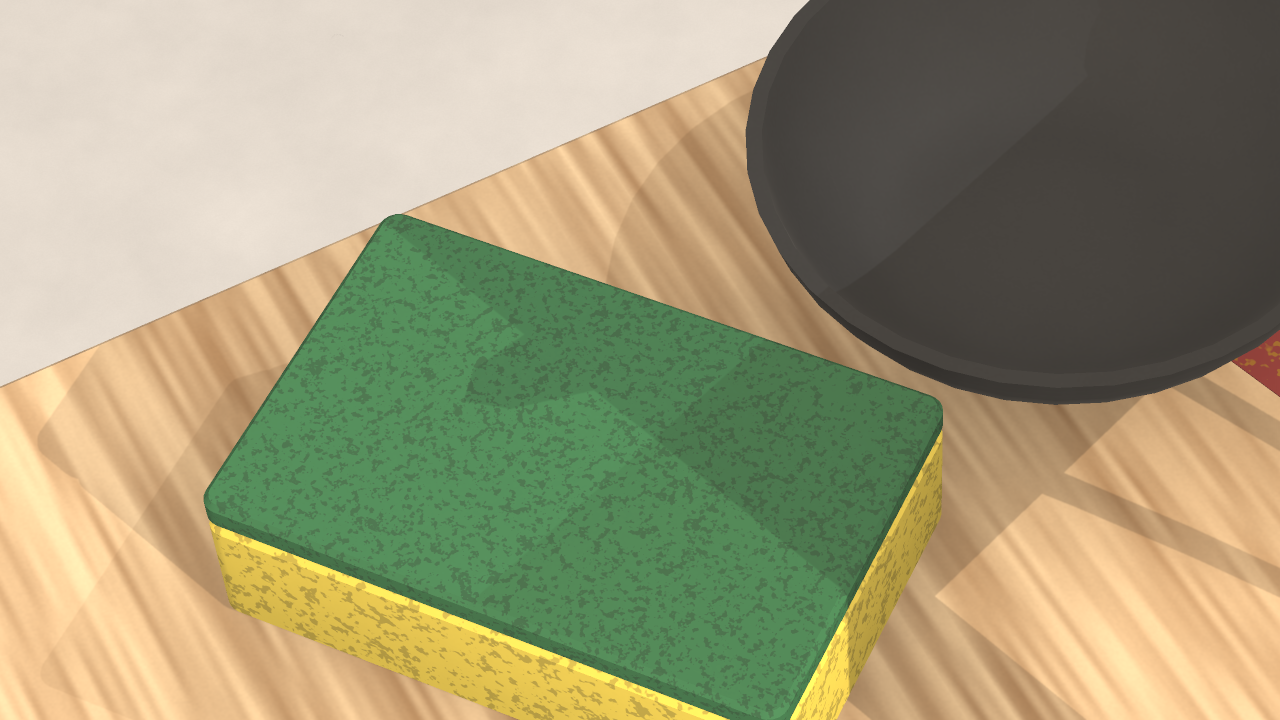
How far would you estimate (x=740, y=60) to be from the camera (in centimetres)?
191.0

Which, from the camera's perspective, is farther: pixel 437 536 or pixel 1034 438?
pixel 1034 438

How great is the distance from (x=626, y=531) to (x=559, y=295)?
2.07 inches

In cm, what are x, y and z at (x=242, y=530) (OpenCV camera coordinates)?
(-6.8, 2.9, 65.1)

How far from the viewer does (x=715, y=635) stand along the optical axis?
0.629m

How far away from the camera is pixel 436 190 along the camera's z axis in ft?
6.135

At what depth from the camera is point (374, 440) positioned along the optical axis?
2.156ft

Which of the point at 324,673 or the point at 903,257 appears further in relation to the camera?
the point at 903,257

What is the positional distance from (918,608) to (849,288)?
6.4 centimetres

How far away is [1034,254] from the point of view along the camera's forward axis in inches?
28.01

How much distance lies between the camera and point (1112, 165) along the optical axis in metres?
0.723

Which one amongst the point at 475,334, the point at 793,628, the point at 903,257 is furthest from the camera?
the point at 903,257

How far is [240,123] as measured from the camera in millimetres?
1903

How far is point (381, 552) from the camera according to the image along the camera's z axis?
25.31 inches

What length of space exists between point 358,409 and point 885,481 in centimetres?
9.3

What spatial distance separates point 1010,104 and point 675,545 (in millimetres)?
139

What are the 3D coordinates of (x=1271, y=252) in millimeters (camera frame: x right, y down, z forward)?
(116, -20, 701)
